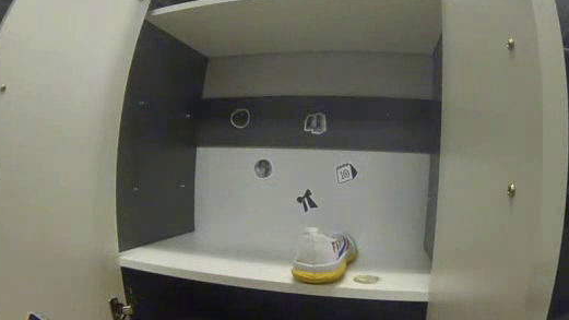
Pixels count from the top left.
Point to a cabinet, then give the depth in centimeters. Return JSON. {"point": [312, 131], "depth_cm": 70}
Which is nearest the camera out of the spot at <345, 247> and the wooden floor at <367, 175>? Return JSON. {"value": null}
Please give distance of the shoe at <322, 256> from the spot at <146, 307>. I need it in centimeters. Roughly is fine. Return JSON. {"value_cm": 35}
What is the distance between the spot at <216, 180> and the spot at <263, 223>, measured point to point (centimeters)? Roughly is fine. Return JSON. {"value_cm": 15}
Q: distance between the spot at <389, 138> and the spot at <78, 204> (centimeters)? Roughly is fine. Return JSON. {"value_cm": 56}
